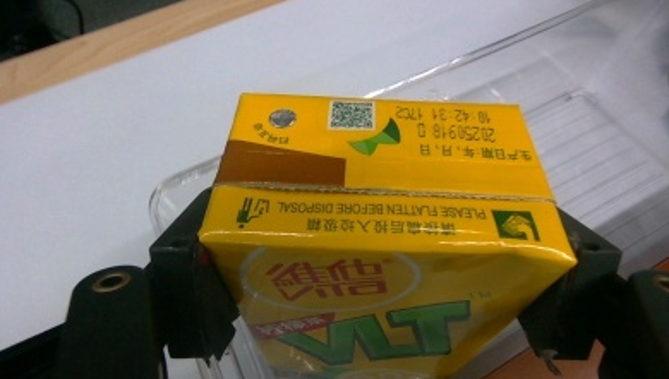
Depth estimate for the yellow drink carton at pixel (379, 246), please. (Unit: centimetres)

~6.5 cm

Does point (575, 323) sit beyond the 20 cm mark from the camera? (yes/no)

no

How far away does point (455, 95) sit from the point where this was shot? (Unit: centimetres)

~24.9 cm

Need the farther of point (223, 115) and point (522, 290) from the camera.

point (223, 115)

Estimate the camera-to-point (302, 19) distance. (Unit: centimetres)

~29.3 cm

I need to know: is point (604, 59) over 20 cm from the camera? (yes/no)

yes

